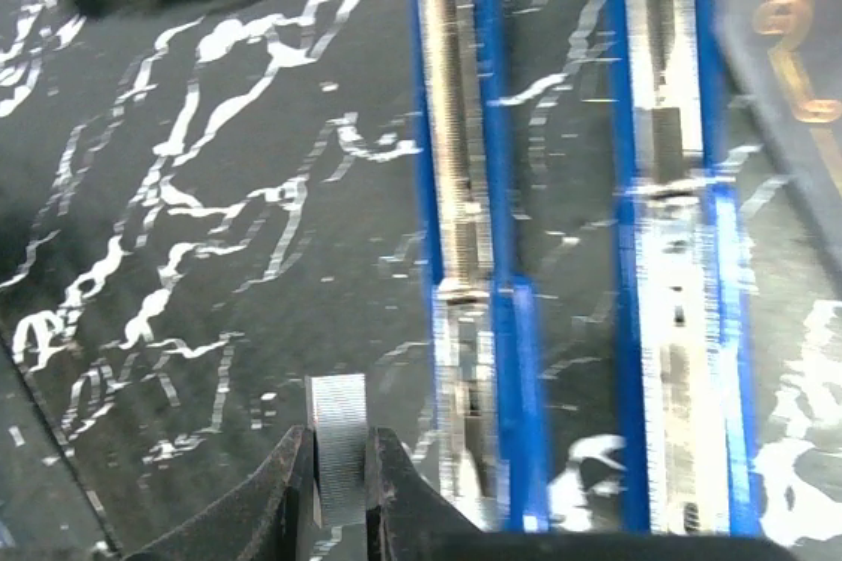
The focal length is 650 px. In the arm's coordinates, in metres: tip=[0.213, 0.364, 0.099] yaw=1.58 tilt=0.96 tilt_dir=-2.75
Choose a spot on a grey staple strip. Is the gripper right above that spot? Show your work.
Grey staple strip: pixel (335, 391)
Spot straight below the gripper: (427, 421)
Offset right in the image ≈ -0.003 m
Offset up in the image ≈ 0.011 m
Image right, in the arm's axes = (cos(yaw), sin(yaw)) = (cos(1.58), sin(1.58)) = (-0.009, 1.000)
Image up, in the arm's axes = (-sin(yaw), cos(yaw)) = (-1.000, -0.009)
Move = offset right × image right + offset up × image up = -0.003 × (-0.009, 1.000) + 0.011 × (-1.000, -0.009) = (-0.011, -0.003) m
Target = tip + move = (0.213, 0.364) + (-0.011, -0.003) = (0.202, 0.361) m
Distance to move = √((-0.011)² + (-0.003)²) = 0.011 m
Lined up (within 0.02 m)? 0.011 < 0.02, so yes
